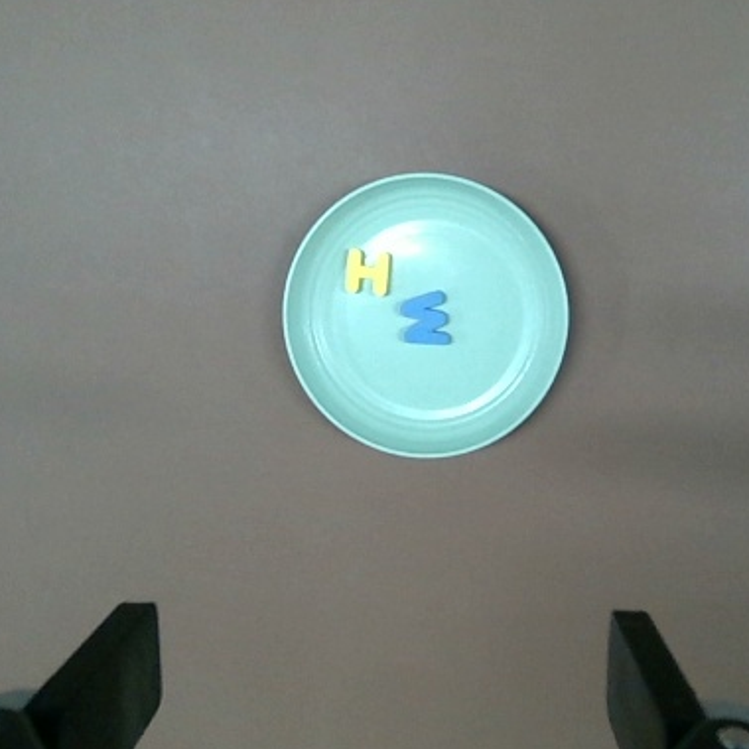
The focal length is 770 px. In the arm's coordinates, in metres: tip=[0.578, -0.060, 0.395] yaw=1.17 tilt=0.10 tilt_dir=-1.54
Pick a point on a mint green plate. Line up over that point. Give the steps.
Mint green plate: at (434, 365)
Spot straight below the gripper: (471, 372)
Error right in the image ≈ -0.027 m
Error up in the image ≈ 0.005 m
Image right, in the arm's axes = (cos(yaw), sin(yaw)) = (cos(1.17), sin(1.17)) = (0.390, 0.921)
Image up, in the arm's axes = (-sin(yaw), cos(yaw)) = (-0.921, 0.390)
Move = error right × image right + error up × image up = -0.027 × (0.390, 0.921) + 0.005 × (-0.921, 0.390) = (-0.015, -0.023) m
Goal = tip + move = (0.578, -0.060) + (-0.015, -0.023) = (0.563, -0.083) m
Distance to move = √((-0.015)² + (-0.023)²) = 0.027 m
Already lined up (within 0.02 m)? 0.027 ≥ 0.02, so no
